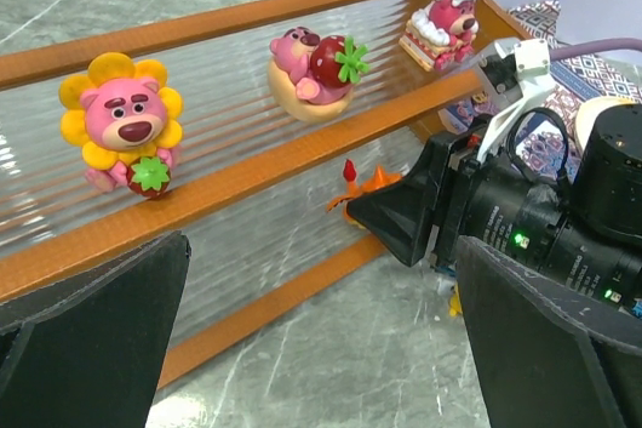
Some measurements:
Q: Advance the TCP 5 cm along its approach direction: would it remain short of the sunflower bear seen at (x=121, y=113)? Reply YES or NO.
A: YES
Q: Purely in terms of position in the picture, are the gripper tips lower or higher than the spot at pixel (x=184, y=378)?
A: higher
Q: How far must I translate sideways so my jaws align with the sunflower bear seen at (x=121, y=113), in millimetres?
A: left 96 mm
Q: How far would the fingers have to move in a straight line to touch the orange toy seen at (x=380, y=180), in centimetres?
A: ~24.2 cm
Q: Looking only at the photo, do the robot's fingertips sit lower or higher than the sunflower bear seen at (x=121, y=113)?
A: lower
